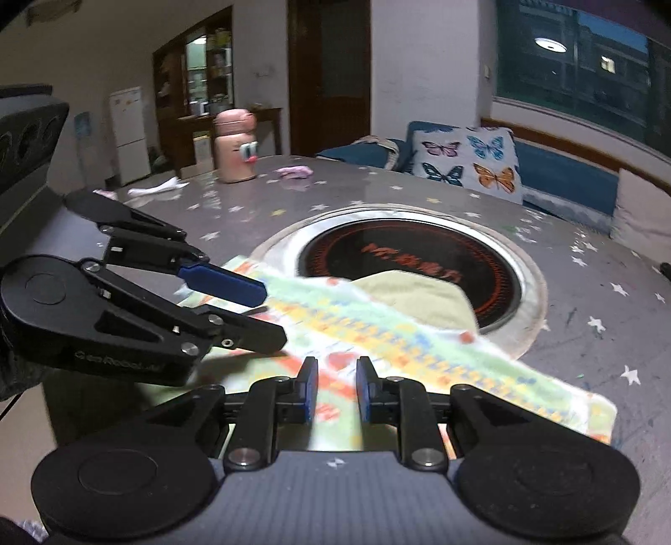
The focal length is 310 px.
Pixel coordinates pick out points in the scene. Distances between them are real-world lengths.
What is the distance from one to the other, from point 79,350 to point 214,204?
45.2cm

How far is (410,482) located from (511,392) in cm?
14.3

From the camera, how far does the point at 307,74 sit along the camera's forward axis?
2.302 metres

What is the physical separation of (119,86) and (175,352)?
5232 millimetres

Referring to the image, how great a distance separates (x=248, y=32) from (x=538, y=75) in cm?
270.1

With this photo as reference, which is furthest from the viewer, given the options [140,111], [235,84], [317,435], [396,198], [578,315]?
[140,111]

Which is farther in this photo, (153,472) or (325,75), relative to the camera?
(325,75)

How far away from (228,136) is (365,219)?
1.151 ft

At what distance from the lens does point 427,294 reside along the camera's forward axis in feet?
0.809

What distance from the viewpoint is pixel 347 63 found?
83.37 inches

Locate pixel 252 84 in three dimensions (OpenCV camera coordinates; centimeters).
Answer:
(-83.2, -207.1, 256.4)

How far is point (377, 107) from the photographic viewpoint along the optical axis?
1993mm

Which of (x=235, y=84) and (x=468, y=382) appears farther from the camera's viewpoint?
(x=235, y=84)

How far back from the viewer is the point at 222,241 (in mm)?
361

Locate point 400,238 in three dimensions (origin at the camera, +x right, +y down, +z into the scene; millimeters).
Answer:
(79, -63, 372)

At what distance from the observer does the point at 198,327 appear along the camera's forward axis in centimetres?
12.9

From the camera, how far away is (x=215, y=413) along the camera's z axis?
3.03 inches

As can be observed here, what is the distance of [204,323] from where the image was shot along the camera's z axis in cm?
13.4

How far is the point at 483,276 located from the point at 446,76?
196.3 cm

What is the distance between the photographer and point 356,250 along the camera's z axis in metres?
0.346

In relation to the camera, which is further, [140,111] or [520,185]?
[140,111]

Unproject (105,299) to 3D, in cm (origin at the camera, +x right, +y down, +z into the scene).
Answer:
(-9.7, 0.4, 10.6)

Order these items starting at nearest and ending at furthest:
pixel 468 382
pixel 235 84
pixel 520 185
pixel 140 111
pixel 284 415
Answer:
pixel 284 415 < pixel 468 382 < pixel 520 185 < pixel 235 84 < pixel 140 111
